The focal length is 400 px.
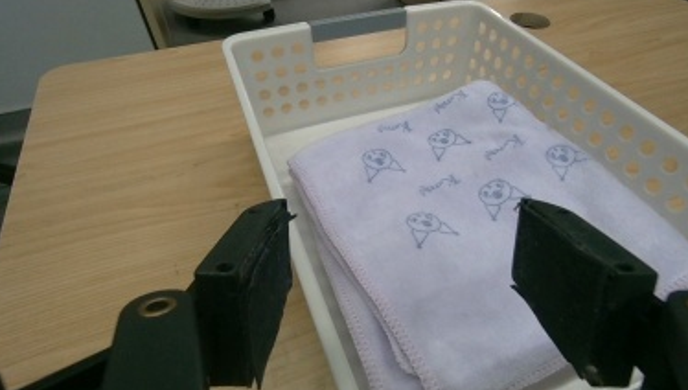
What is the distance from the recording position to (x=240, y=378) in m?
0.073

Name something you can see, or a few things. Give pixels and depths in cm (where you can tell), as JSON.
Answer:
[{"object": "towel", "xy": [449, 184], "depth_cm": 25.4}, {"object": "basket wall", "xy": [247, 67]}]

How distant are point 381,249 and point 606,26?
468 mm

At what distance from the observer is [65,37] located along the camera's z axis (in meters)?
1.167

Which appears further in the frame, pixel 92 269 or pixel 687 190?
pixel 92 269

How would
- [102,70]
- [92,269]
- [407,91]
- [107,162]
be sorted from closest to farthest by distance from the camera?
[92,269], [107,162], [407,91], [102,70]

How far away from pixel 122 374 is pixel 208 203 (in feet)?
0.799

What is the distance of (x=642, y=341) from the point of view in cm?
6.7

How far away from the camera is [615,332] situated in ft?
0.226

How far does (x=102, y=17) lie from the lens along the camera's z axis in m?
1.179

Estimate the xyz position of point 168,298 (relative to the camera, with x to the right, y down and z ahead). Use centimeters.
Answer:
(-2.9, 1.8, 6.8)

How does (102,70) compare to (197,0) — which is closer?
(102,70)

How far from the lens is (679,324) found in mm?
57

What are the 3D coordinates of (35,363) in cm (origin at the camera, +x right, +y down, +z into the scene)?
(-16.0, 8.7, 21.1)

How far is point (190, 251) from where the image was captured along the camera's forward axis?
0.847 ft

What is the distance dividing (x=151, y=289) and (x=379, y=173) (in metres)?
0.155

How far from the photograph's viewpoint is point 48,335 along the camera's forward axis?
8.71 inches

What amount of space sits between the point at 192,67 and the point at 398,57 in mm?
220
